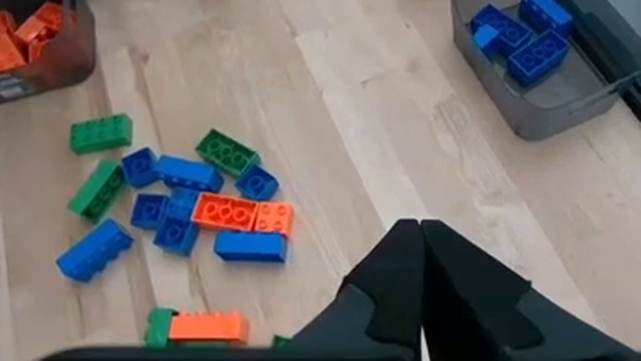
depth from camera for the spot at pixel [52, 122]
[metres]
~0.658 m.
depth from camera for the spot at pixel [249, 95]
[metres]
~0.629 m.
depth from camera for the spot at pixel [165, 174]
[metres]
~0.567 m.
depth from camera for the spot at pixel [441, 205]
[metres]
~0.533 m.
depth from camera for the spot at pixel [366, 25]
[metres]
~0.644 m.
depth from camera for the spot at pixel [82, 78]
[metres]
~0.675 m.
